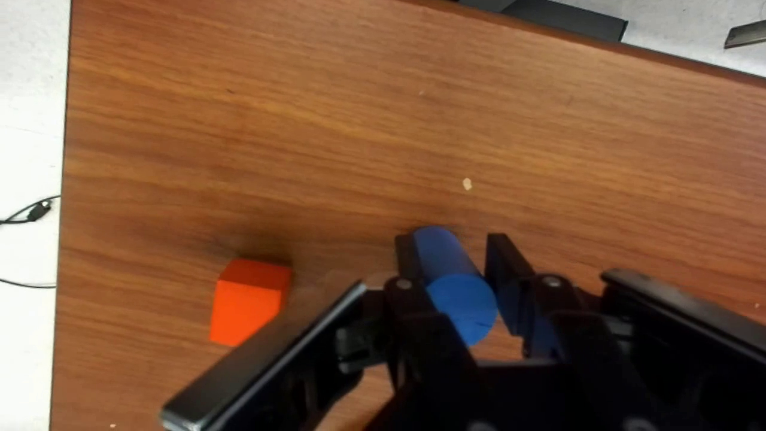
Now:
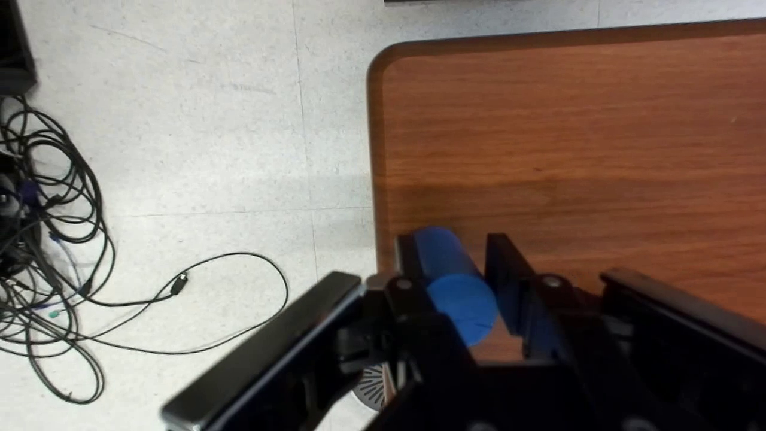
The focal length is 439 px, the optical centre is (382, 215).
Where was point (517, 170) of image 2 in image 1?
[208, 86]
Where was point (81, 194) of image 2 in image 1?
out of view
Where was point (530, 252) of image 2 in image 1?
[216, 178]
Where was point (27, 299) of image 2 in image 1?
out of view
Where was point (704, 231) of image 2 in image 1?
[384, 197]
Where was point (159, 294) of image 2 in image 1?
[13, 217]
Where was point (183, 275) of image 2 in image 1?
[46, 203]
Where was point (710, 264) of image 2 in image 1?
[386, 232]
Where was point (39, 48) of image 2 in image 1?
out of view
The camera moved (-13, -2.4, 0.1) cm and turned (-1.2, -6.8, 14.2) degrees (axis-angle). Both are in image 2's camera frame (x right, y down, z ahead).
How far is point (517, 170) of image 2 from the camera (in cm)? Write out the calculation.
Match in image 1: (208, 86)
Lens distortion: small
Without the rotation = (208, 86) rotated by (1.2, 6.8, -14.2) degrees = (239, 120)
Disparity in x = 239 - 517 = -278 px
Pixels from centre = 239 - 382 = -143 px
Depth = (focal length * move right - pixels from centre * move ahead) / disparity = (439 * (-13) - (-143) * 0.1) / (-278) = (-5707 - (-14.3)) / (-278) = -5692.7 / (-278) = 20.5 cm
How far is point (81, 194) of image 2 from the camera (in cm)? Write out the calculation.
Match in image 1: out of view, so can't triangulate
Estimated depth ~ 96.7 cm
